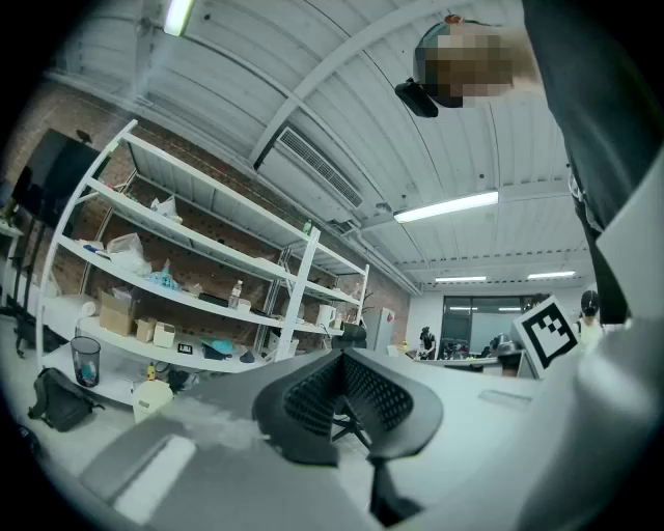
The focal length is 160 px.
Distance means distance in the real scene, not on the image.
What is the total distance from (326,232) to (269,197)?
1.02 metres

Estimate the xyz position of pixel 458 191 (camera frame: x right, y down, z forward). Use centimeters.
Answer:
(147.4, -93.4, 148.9)

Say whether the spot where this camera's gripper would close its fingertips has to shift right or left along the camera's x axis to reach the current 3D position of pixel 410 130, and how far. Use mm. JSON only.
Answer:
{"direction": "right", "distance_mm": 678}

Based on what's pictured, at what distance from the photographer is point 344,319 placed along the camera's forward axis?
194.7cm

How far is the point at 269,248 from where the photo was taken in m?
1.79

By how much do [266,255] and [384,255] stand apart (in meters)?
2.54

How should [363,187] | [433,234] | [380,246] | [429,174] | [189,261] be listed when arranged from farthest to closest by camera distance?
1. [380,246]
2. [433,234]
3. [363,187]
4. [429,174]
5. [189,261]

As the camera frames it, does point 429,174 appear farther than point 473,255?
No

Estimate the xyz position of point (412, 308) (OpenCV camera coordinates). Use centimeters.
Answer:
(249.1, 128.8, 470.4)

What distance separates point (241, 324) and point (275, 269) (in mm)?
858

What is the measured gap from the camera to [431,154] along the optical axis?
1.22m

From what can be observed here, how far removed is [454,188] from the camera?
1.47 meters

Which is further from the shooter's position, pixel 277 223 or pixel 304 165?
pixel 304 165

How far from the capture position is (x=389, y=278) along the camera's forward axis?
385.5cm

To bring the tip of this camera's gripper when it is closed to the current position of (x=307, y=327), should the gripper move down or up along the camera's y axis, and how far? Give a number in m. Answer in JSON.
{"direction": "down", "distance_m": 0.495}

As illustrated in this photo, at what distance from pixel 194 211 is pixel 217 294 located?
88.8cm

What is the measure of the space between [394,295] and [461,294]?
2199 mm

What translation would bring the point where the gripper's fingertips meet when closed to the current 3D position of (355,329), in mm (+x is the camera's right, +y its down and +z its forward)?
(196, 563, 1420)

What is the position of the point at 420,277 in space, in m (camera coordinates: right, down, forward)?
(2.433, 0.246, 4.153)

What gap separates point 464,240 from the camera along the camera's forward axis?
2.23 metres

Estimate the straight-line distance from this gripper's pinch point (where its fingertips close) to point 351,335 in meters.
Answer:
1.50

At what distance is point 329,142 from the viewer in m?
1.41

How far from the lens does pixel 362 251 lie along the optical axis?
273.9 centimetres

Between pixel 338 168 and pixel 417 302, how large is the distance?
15.019 feet

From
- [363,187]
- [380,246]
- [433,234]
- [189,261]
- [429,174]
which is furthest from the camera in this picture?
[380,246]

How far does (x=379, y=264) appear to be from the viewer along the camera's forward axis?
3161mm

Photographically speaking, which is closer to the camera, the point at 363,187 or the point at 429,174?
the point at 429,174
